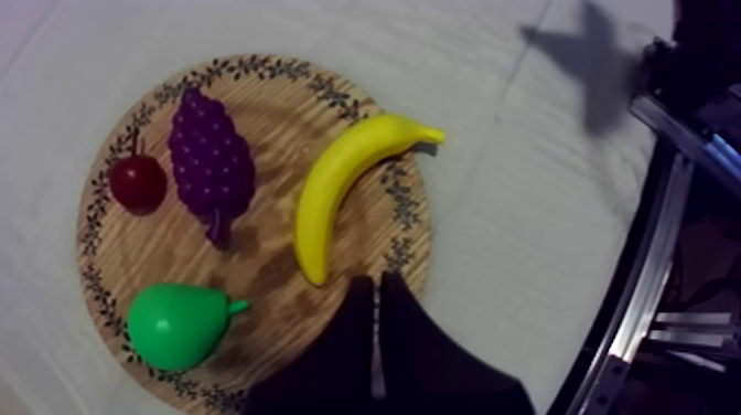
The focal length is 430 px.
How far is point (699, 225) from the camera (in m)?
0.344
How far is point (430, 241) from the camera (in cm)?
35.1
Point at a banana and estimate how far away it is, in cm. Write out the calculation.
Position in the image: (384, 135)
Edge pixels: (295, 250), (407, 118)
Span in the image = sqrt((407 - 295)**2 + (250 - 118)**2) = 173 px
True span ~ 13.8 cm
Depth = focal length * true span / span in the image = 430 * 13.8 / 173 = 34.3 cm
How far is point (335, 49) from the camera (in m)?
0.401
